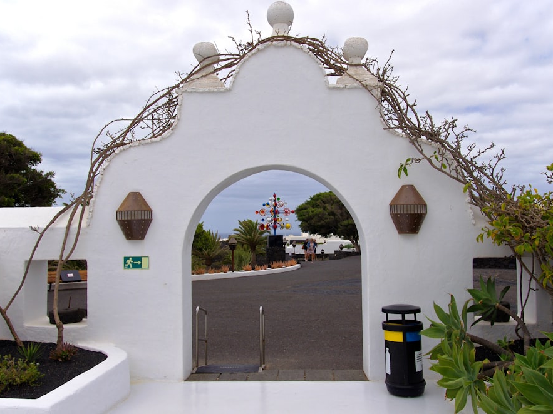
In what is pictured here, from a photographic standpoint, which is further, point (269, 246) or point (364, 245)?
point (269, 246)

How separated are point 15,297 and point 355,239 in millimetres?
30552

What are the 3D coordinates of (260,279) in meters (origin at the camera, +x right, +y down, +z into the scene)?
(-0.62, 2.78, 19.04)

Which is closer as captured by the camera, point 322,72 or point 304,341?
point 322,72

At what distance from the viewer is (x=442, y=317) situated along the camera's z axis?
535cm

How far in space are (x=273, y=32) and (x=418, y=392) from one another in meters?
4.86

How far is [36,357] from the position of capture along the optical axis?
6.00m

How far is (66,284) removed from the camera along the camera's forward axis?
56.9ft

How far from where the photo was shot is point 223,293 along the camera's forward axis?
1504 cm

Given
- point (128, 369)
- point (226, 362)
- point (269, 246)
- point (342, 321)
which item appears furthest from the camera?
point (269, 246)

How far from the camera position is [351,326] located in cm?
1005

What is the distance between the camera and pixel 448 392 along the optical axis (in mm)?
4941

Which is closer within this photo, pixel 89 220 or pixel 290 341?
pixel 89 220

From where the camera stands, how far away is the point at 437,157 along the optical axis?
617 centimetres

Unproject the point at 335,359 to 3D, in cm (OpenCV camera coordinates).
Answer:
(91, 234, 758)

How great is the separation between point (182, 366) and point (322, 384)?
5.86 ft

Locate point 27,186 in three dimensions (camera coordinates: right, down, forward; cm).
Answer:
(-978, -83, 1959)

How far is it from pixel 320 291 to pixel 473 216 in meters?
9.45

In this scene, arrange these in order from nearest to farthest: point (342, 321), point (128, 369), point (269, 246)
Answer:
point (128, 369) → point (342, 321) → point (269, 246)

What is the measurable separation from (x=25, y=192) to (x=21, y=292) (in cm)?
1484

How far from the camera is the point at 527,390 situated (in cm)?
365

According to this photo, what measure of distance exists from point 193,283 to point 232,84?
1209cm

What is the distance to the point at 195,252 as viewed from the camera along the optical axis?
2322 centimetres
